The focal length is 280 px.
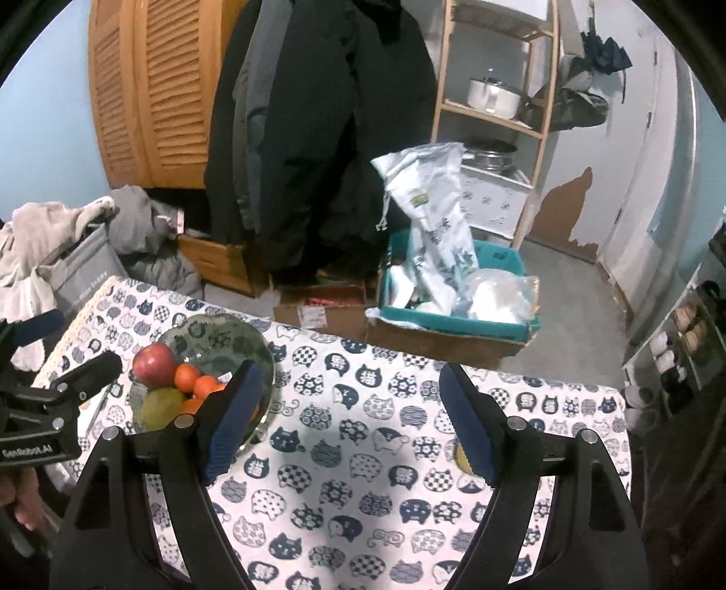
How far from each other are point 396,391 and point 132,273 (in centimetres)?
89.9

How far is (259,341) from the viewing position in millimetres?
418

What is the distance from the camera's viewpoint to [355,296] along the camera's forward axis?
849 mm

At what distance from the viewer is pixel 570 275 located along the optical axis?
1237 mm

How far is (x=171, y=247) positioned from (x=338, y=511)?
39.63 inches

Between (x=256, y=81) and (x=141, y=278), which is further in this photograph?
(x=141, y=278)

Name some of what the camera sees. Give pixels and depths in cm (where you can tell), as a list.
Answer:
- yellow fruit (461, 457)
- bowl (213, 341): 42.7 cm

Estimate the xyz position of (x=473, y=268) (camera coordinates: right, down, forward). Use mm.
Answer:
(283, -57, 601)

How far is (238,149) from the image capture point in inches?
20.22

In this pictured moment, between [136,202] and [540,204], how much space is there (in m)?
1.90

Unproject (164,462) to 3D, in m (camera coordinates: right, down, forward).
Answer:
(-0.050, 0.045, 0.053)

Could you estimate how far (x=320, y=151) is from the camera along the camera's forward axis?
0.48 meters

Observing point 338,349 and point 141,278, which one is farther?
point 141,278

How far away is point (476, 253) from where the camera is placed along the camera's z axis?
2.253ft

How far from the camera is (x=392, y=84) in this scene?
18.05 inches

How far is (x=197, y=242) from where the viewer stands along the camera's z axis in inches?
34.65

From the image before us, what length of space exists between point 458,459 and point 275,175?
56.3 centimetres

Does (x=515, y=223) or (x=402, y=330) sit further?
(x=515, y=223)
